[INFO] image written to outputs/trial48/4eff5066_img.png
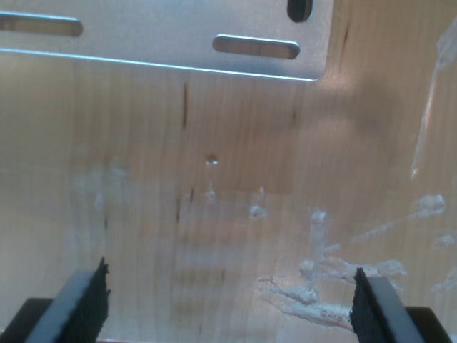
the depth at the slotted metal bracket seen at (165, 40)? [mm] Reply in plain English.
The z-distance from the camera to the slotted metal bracket seen at (165, 40) is 151 mm.
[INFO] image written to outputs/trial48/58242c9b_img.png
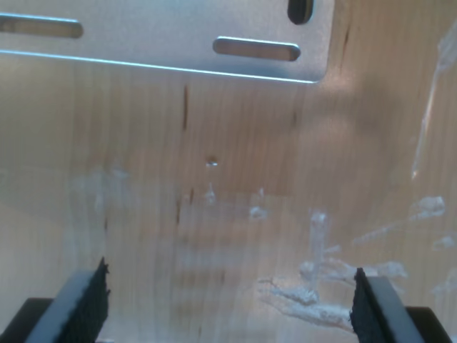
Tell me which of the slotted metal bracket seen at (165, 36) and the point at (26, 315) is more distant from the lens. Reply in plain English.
Measured from the camera, the farther of the slotted metal bracket seen at (165, 36) and the point at (26, 315) is the slotted metal bracket seen at (165, 36).
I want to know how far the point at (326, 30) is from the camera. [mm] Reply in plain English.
The point at (326, 30) sits 153 mm from the camera.
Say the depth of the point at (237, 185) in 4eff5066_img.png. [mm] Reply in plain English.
The distance between the lens and the point at (237, 185) in 4eff5066_img.png is 166 mm.
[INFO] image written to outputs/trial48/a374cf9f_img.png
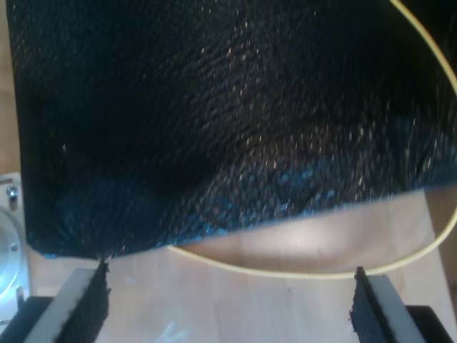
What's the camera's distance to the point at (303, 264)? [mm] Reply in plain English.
The point at (303, 264) lies at roughly 436 mm from the camera.
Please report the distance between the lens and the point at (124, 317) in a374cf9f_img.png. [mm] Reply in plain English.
The distance between the lens and the point at (124, 317) in a374cf9f_img.png is 441 mm.
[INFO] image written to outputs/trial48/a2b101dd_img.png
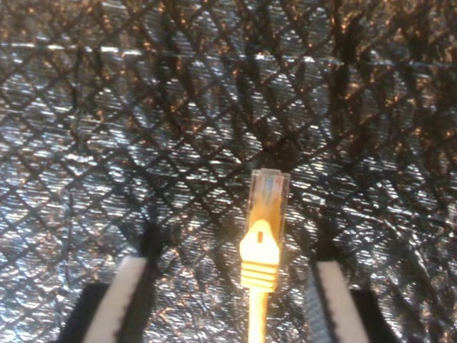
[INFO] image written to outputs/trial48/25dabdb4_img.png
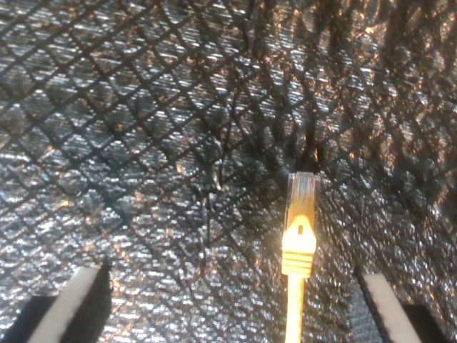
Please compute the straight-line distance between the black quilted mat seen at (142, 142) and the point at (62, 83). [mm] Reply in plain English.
distance from the black quilted mat seen at (142, 142) to the point at (62, 83) is roughly 31 mm
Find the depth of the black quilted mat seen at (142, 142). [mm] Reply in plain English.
The black quilted mat seen at (142, 142) is at a depth of 147 mm.
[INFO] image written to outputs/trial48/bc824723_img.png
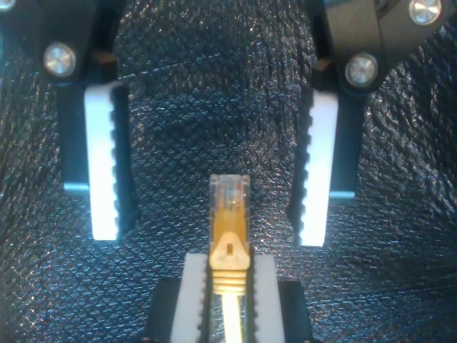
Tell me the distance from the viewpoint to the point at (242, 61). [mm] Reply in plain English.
Along the camera's viewing axis, the point at (242, 61) is 444 mm out.
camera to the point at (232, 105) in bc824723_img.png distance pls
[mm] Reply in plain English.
The distance from the camera to the point at (232, 105) in bc824723_img.png is 444 mm.
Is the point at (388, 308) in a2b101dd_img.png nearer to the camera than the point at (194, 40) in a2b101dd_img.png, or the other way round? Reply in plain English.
Of the point at (194, 40) in a2b101dd_img.png and the point at (388, 308) in a2b101dd_img.png, the one in front from the camera's view is the point at (194, 40) in a2b101dd_img.png.
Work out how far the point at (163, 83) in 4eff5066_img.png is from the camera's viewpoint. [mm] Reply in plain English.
The distance between the camera and the point at (163, 83) in 4eff5066_img.png comes out to 157 mm.
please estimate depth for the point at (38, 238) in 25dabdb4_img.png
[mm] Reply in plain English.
The estimated depth of the point at (38, 238) in 25dabdb4_img.png from the camera is 154 mm.
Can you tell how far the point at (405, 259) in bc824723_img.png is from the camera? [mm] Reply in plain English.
The distance between the lens and the point at (405, 259) in bc824723_img.png is 441 mm.
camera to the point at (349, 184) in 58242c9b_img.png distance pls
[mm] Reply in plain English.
In camera coordinates, the point at (349, 184) in 58242c9b_img.png has a depth of 167 mm.
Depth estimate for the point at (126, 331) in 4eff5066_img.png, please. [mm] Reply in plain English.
Looking through the camera, the point at (126, 331) in 4eff5066_img.png is about 174 mm away.
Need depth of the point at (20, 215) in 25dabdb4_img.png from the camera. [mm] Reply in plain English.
Along the camera's viewing axis, the point at (20, 215) in 25dabdb4_img.png is 150 mm out.
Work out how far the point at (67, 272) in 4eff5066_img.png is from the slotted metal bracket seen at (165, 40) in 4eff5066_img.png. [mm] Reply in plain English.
A straight line from the point at (67, 272) in 4eff5066_img.png to the slotted metal bracket seen at (165, 40) in 4eff5066_img.png would be 95 mm long.
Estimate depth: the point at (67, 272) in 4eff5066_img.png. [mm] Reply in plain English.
The range from the camera to the point at (67, 272) in 4eff5066_img.png is 169 mm.
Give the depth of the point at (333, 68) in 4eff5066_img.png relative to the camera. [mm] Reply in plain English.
Looking through the camera, the point at (333, 68) in 4eff5066_img.png is about 159 mm away.
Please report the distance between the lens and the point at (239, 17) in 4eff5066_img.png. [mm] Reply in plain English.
The point at (239, 17) in 4eff5066_img.png lies at roughly 151 mm from the camera.
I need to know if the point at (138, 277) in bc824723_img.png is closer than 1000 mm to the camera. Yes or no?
yes
